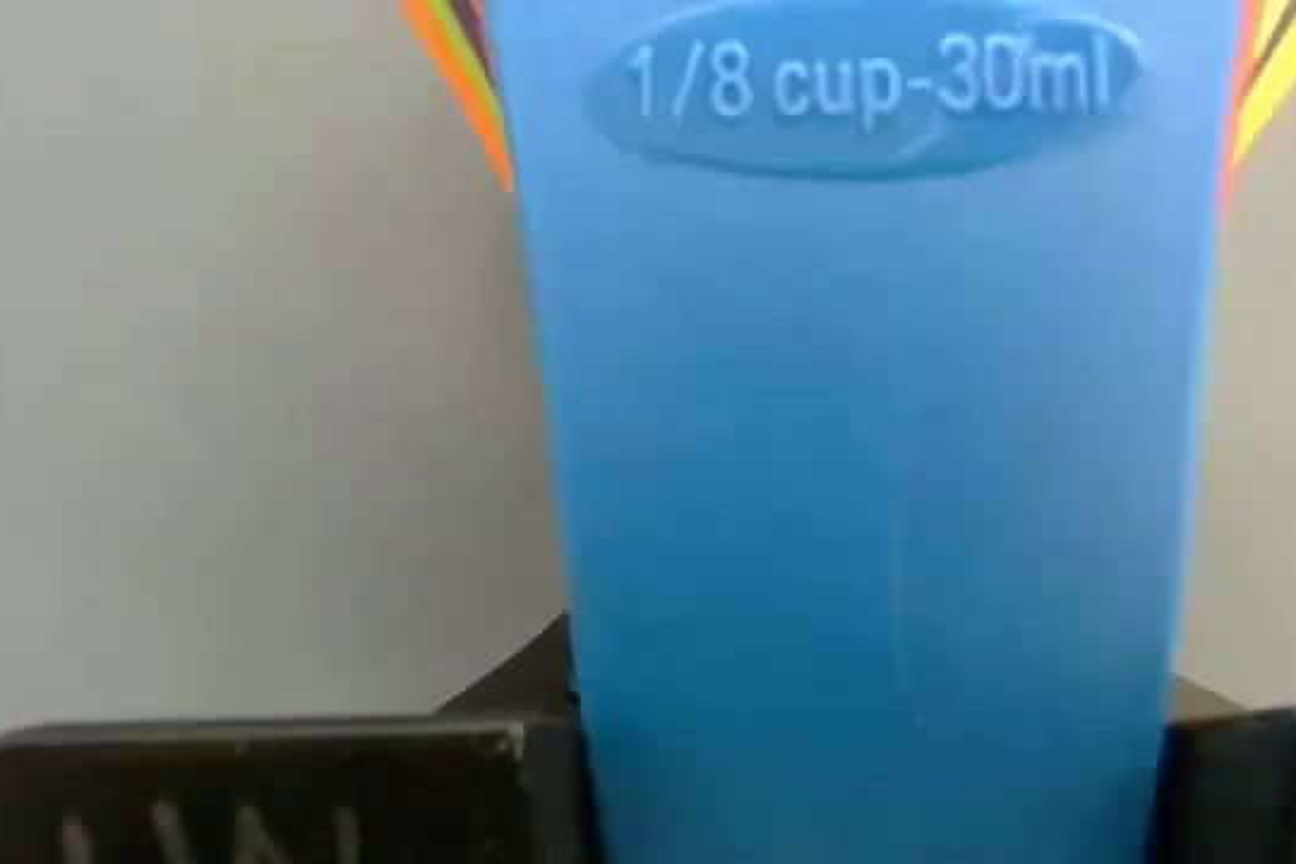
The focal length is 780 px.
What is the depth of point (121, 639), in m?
0.120
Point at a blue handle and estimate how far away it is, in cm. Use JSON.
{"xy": [867, 433], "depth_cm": 5.3}
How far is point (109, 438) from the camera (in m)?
0.119
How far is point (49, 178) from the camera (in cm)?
11.7
